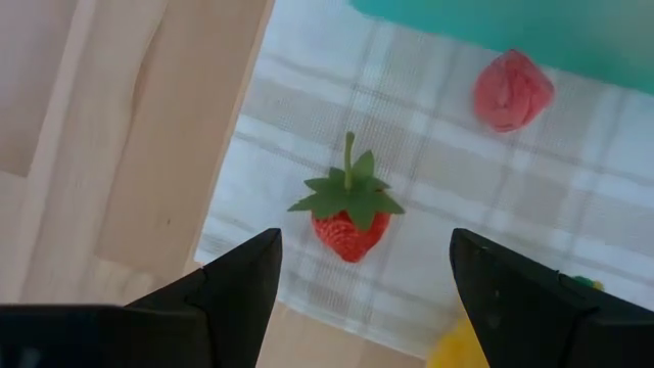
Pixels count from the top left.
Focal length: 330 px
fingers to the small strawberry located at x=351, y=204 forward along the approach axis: 0.017m
